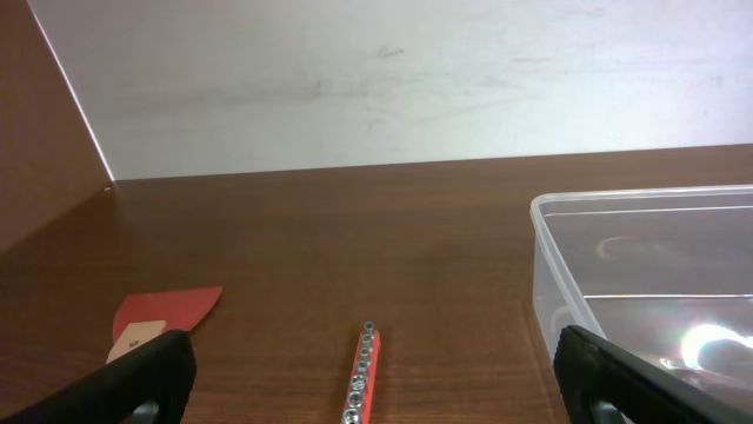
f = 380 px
- By how much, and which way, is the container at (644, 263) off to the side of the gripper? Reply in plain English.
- My estimate is 223 millimetres right.
- If the gripper moves 100 millimetres in the direction it points, is it still short of the container, or not?
- yes
